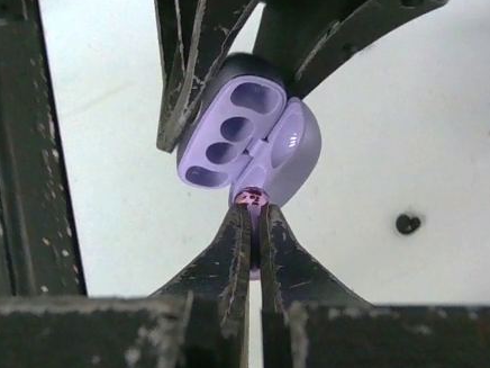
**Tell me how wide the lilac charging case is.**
48 millimeters

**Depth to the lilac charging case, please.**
196 millimeters

